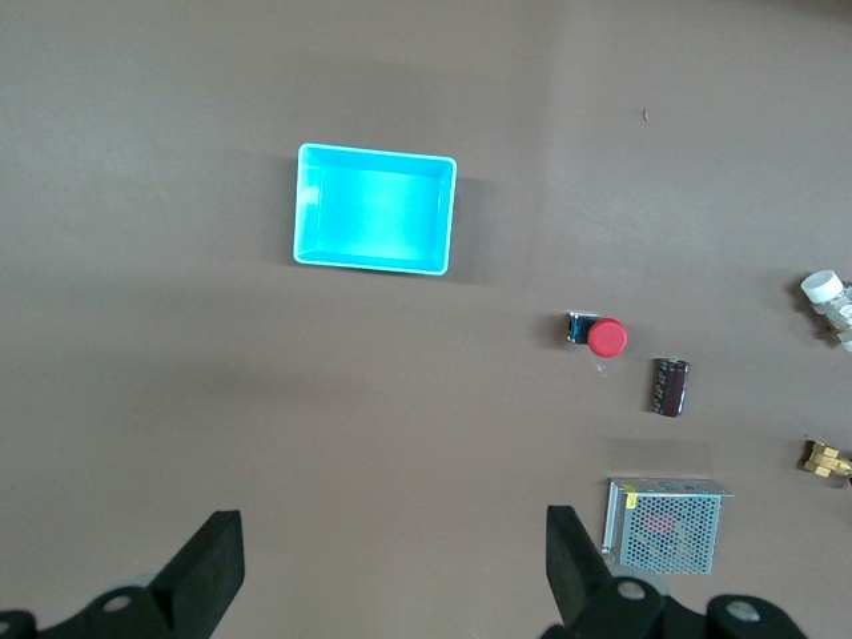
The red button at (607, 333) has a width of 39 millimetres.
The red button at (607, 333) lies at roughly 507 millimetres from the camera.
